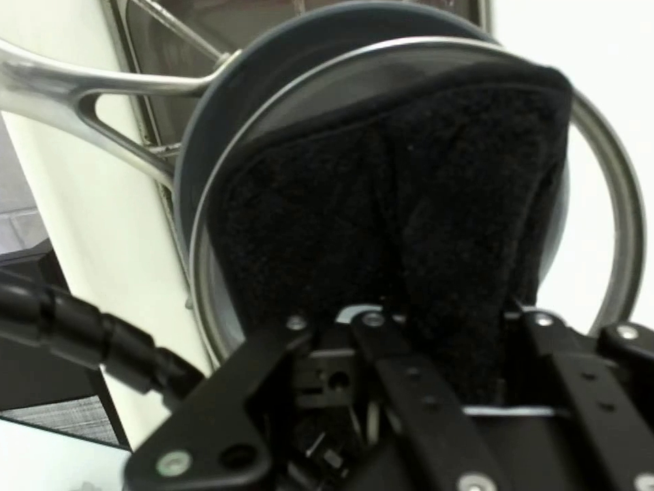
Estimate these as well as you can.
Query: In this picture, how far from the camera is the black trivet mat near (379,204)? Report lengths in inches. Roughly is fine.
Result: 5in
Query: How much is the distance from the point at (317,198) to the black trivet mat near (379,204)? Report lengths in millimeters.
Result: 17mm
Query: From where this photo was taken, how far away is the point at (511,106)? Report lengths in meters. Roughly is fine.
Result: 0.12m
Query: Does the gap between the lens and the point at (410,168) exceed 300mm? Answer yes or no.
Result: no
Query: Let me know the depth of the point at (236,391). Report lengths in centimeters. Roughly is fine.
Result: 10cm
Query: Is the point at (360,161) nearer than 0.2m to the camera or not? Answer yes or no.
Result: yes
